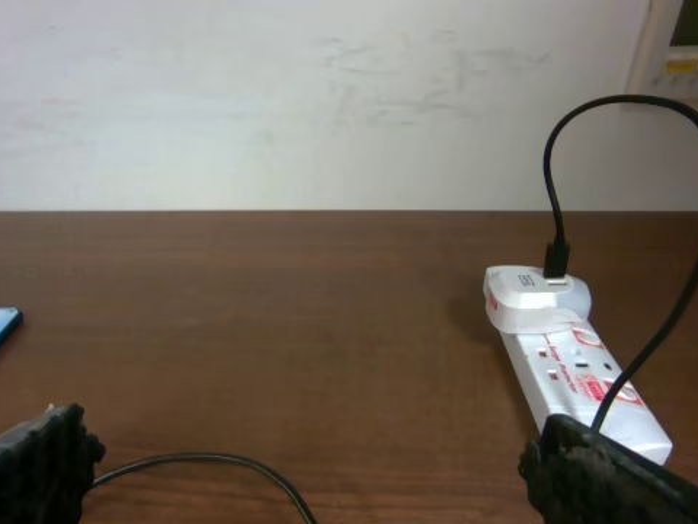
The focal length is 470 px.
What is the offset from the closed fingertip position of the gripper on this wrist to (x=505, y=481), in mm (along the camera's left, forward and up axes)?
(-98, 187, -94)

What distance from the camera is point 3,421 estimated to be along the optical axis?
0.308 m

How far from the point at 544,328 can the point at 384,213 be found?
305 millimetres

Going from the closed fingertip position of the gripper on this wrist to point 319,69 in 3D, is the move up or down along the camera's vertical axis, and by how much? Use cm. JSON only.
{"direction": "up", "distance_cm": 25.8}

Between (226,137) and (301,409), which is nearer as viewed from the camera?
(301,409)

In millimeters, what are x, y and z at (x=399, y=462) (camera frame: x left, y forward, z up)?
(-30, 291, -122)

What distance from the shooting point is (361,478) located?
11.04 inches

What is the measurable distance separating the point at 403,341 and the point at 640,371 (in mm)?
176

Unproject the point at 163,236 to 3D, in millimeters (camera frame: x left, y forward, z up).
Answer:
(227, 563, 31)

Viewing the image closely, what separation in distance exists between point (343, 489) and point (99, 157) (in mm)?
525

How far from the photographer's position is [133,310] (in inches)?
16.77

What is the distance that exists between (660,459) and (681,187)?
464mm

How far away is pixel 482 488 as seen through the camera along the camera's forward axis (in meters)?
0.278

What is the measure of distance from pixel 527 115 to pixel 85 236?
1.824ft

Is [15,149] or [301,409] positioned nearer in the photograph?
[301,409]

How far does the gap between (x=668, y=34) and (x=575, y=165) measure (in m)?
0.158

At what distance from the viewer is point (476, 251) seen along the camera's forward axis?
53.3 centimetres

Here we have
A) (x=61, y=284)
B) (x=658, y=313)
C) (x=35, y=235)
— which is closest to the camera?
(x=658, y=313)

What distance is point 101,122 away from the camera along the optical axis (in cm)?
56.9

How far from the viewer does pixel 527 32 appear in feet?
1.736

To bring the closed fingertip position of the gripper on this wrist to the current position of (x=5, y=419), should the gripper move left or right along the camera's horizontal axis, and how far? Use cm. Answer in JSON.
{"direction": "left", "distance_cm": 23.2}

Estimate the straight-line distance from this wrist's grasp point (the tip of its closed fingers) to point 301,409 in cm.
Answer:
24.2

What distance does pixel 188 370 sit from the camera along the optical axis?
357mm

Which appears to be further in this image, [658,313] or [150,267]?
[150,267]

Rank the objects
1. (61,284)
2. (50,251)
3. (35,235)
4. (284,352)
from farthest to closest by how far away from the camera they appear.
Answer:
(35,235) → (50,251) → (61,284) → (284,352)

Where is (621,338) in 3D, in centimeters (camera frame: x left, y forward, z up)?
(-22.3, 40.1, -6.3)

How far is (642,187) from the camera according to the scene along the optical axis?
618 millimetres
